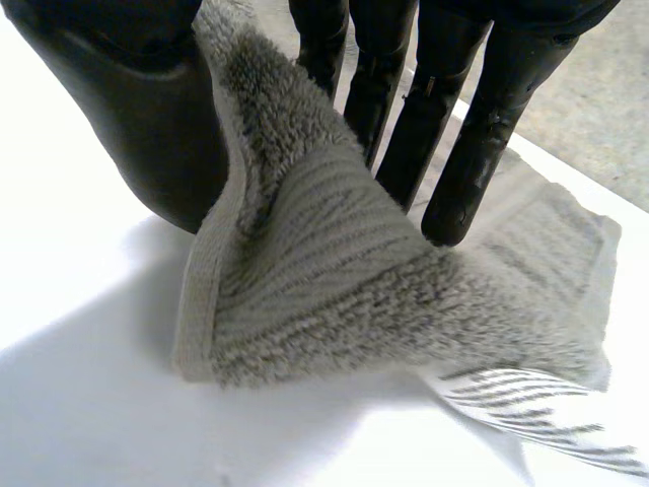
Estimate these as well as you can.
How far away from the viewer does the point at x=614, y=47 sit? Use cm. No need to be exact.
51 centimetres from the camera.
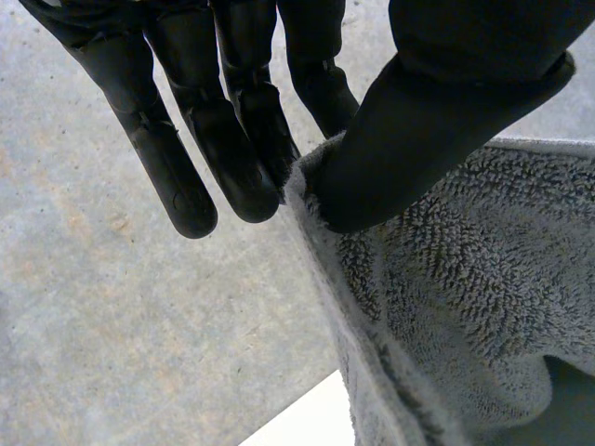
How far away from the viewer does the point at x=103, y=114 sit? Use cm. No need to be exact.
60 centimetres from the camera.
